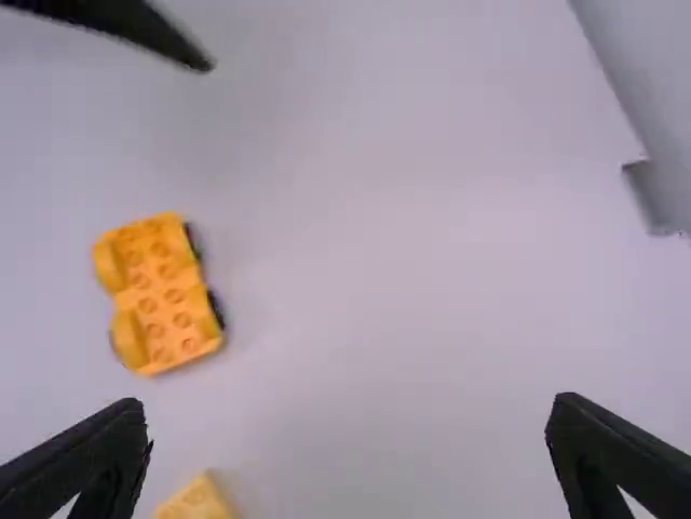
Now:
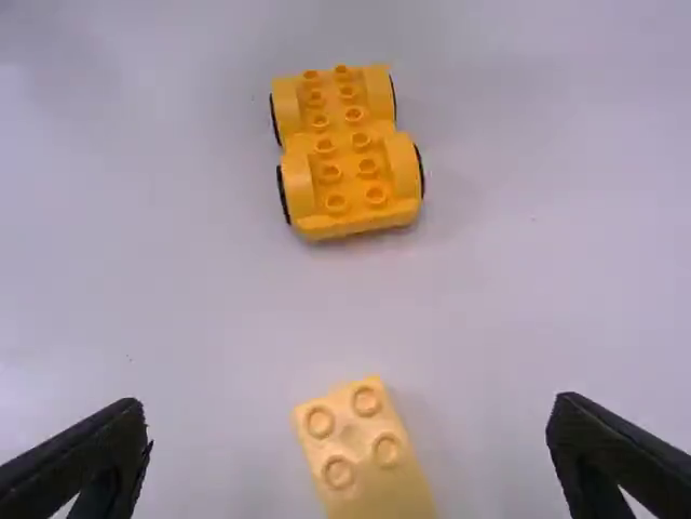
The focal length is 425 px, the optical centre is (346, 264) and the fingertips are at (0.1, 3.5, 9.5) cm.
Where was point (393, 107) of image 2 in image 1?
[193, 256]
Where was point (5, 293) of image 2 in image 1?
out of view
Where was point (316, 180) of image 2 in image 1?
[142, 336]
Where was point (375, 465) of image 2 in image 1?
out of view
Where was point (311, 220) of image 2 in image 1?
[142, 369]
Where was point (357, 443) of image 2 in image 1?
out of view
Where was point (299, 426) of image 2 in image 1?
out of view
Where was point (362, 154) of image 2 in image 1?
[175, 305]
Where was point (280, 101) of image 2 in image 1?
[100, 263]
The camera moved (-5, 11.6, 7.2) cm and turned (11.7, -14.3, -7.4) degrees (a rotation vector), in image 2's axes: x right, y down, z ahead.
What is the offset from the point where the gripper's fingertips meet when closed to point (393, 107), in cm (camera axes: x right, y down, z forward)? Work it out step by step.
In image 1: (193, 256)
Lens distortion: small
Corrected for the turn = (193, 256) rotated by (-11.7, 14.3, 7.4) degrees = (301, 330)
Shift in y = 330 − 107 = 223 px
Pixels from centre = 330 − 264 = 66 px
Depth = (focal length × move down − pixels from centre × move ahead) / shift = (425 × 11.6 − 66 × 7.2) / 223 = (4930 − 475.2) / 223 = 4454.8 / 223 = 20.0 cm
Right of the camera = (x − centre x) × depth / focal length = (393 − 346) × 20.0 / 425 = 2.2 cm
Down from the camera = (y − centre y) × depth / focal length = (107 − 264) × 20.0 / 425 = -7.4 cm
From the fingertips = (right, down, depth) − fingertips = (2.2, -7.4, 20.0) − (0.1, 3.5, 9.5) = (2.1, -10.9, 10.5) cm
Between the fingers? no
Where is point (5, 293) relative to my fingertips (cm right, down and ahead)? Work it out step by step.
In image 1: out of view, so can't triangulate
Depth ≈ 18.9 cm
Right of the camera ≈ -15.4 cm
Down from the camera ≈ 1.3 cm
From the fingertips = (right, down, depth) − fingertips = (-15.4, 1.3, 18.9) − (0.1, 3.5, 9.5) = (-15.5, -2.2, 9.4) cm
Between the fingers? no
